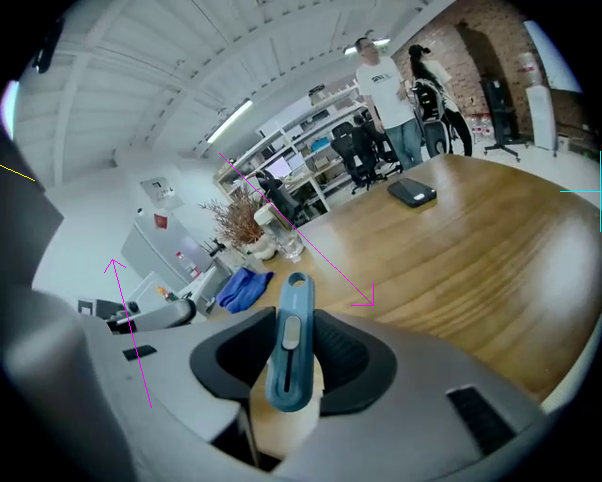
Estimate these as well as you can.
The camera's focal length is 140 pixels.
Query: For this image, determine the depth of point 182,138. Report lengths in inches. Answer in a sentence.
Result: That's 80.2 inches.
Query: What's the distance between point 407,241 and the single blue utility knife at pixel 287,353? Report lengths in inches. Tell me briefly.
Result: Looks like 9.9 inches.
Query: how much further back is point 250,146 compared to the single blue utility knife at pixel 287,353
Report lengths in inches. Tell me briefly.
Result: 116.9 inches more distance.
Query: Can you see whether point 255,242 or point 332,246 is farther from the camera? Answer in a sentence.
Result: Point 255,242 is deeper.
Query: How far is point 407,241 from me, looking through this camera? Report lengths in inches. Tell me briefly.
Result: About 8.4 inches from the camera.
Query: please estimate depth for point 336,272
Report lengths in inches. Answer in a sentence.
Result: It's 10.5 inches away.
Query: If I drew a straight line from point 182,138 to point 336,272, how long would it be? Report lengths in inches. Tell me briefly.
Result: Close to 143.7 inches.
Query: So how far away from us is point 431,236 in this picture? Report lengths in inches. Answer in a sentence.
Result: It's 7.3 inches away.
